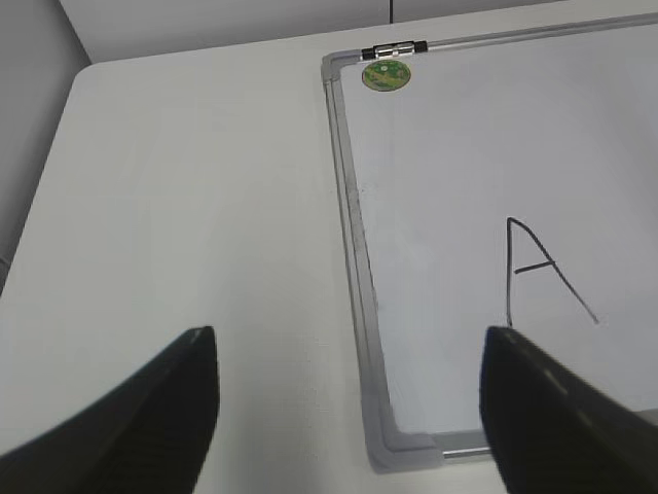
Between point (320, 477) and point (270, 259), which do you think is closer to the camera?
point (320, 477)

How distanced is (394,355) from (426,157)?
0.666ft

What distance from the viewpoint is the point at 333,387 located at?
365 mm

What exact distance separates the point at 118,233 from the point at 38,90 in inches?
9.64

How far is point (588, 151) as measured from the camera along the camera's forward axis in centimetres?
47.3

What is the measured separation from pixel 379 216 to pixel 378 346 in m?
0.12

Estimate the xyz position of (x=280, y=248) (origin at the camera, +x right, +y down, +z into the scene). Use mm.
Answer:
(-43, 16, 442)

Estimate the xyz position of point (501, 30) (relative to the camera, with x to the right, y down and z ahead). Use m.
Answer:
(0.202, -0.234, 0.599)

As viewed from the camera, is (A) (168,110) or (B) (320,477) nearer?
(B) (320,477)

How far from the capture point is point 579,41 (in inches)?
22.51

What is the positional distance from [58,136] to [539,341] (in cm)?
51.8

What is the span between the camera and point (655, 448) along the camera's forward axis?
0.07 metres

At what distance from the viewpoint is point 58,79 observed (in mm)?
625

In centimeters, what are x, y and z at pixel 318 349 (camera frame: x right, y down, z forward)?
(-0.8, 9.0, 38.3)

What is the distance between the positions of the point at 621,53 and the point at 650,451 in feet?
1.96

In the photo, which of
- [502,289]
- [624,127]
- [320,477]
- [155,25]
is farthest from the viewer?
[155,25]

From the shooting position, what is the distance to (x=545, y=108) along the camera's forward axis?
0.51 meters

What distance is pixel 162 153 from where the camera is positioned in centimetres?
52.6

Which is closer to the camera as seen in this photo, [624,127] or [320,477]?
[320,477]

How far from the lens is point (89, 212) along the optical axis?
485 millimetres

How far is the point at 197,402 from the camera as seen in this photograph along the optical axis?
0.346 feet

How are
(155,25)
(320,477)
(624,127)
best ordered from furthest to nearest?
(155,25) > (624,127) > (320,477)

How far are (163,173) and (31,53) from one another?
23.9cm
